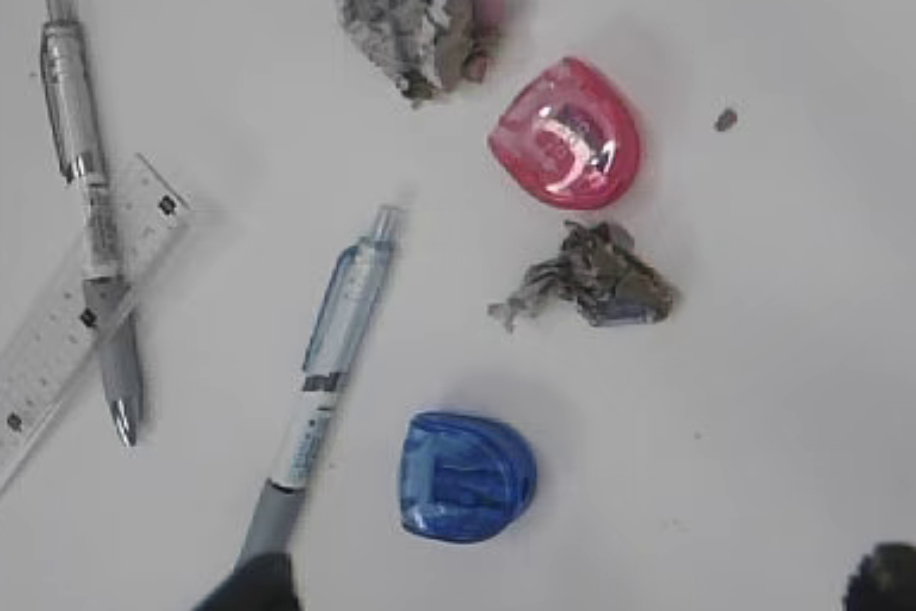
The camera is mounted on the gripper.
Reading the picture downward from its upper edge, which comes last, the pink pencil sharpener at (568, 137) or the blue pencil sharpener at (468, 466)? the blue pencil sharpener
Using screen coordinates where y increases downward, is the dy needed to move a cursor from the pink pencil sharpener at (568, 137) to the blue pencil sharpener at (468, 466) positive or negative? positive
